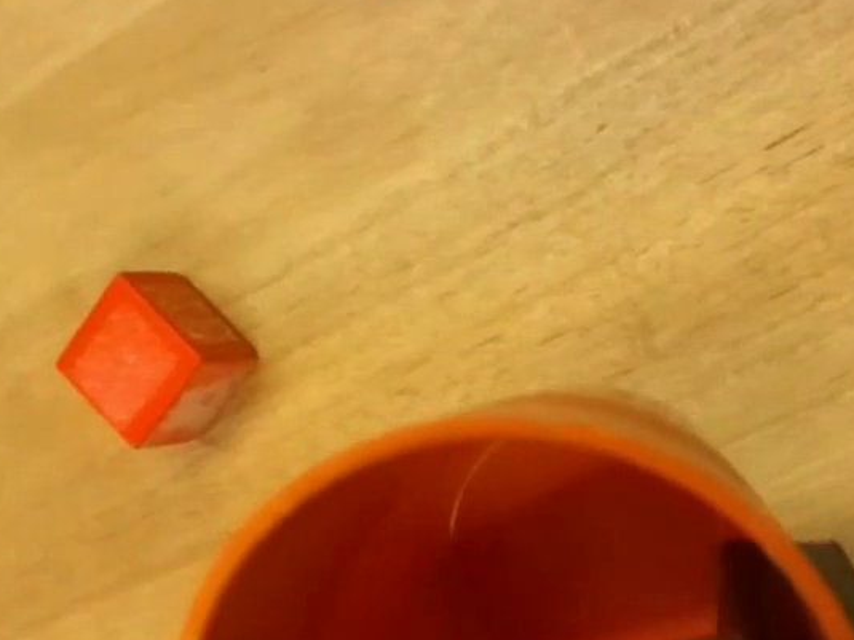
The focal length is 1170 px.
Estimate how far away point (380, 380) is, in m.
0.336
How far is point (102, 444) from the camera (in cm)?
37.0
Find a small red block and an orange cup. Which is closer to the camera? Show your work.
Small red block: pixel (141, 359), depth ~ 32.7 cm
Orange cup: pixel (436, 592), depth ~ 19.7 cm
Comparison: 19.7 < 32.7
Closer: orange cup
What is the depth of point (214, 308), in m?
0.348
